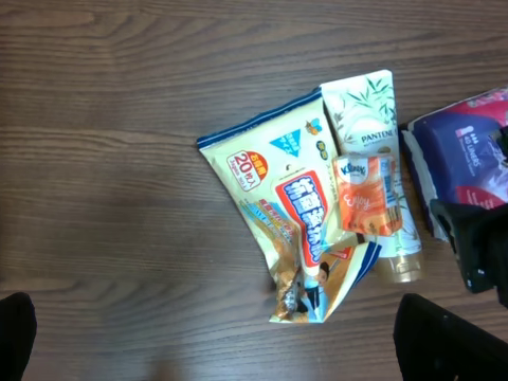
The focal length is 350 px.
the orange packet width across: 5 centimetres
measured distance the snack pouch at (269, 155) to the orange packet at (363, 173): 9 centimetres
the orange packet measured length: 7 centimetres
